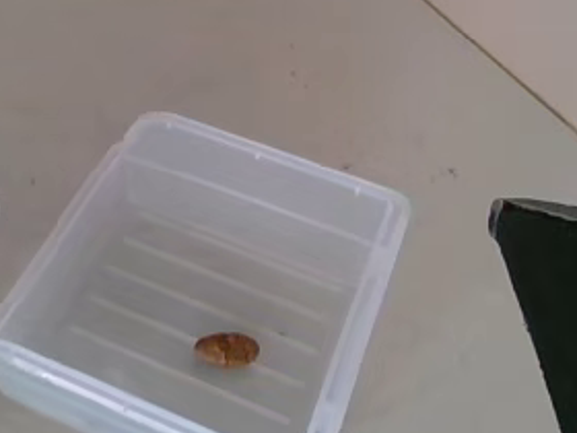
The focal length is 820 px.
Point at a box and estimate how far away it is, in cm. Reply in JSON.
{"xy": [200, 231], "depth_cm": 30.0}
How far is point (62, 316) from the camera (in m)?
0.272
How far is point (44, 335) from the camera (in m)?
0.266
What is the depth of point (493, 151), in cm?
33.9
